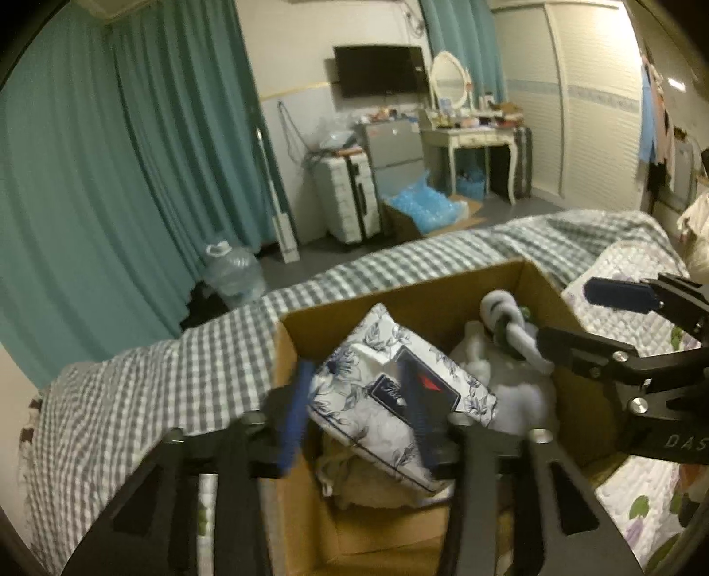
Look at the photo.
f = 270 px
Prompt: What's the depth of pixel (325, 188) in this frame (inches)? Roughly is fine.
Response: Its depth is about 65 inches.

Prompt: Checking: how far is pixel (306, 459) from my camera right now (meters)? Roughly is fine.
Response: It's 0.16 meters away.

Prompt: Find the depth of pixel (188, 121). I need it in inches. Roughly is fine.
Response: I'd say 51 inches.

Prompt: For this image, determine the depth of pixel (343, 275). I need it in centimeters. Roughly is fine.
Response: Maybe 40 centimeters.

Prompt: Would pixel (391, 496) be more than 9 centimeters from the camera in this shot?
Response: yes

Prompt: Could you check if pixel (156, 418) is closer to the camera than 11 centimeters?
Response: no

